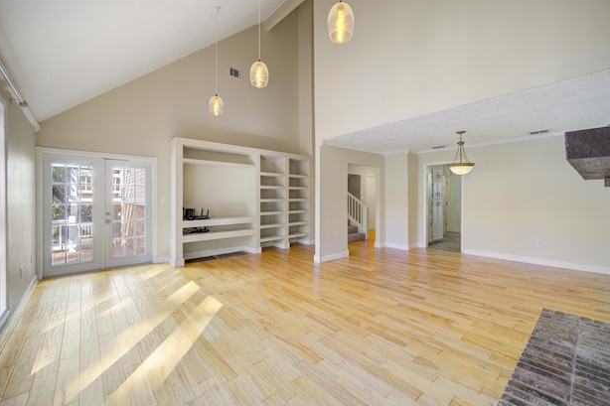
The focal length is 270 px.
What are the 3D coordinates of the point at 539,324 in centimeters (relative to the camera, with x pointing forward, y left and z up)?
(276, -247, -128)

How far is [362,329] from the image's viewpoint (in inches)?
106

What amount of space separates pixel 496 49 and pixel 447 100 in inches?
27.3

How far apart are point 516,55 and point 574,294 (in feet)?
10.7

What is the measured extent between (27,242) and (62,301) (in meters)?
1.02

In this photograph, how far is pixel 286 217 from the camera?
6.96m

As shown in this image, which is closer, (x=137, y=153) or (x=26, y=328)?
(x=26, y=328)

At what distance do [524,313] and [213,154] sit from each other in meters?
5.96

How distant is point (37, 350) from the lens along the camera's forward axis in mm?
2337

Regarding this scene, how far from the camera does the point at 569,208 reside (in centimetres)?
482

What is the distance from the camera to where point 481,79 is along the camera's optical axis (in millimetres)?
3165

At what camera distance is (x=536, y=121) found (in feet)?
13.4

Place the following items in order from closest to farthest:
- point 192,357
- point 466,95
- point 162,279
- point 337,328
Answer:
point 192,357, point 337,328, point 466,95, point 162,279

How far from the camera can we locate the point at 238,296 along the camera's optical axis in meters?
3.62

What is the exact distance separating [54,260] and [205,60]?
480cm

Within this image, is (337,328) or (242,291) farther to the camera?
(242,291)

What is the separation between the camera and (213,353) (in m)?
2.28

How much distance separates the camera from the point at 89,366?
2.10 m

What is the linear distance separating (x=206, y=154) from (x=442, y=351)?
5473 mm

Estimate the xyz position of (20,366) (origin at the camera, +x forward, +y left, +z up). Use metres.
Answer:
(2.11, 2.24, -1.29)

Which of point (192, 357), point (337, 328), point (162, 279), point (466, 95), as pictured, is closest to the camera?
point (192, 357)

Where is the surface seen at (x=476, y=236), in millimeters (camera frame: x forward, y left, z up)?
(6003, -3900, -770)

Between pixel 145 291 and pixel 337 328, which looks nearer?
pixel 337 328
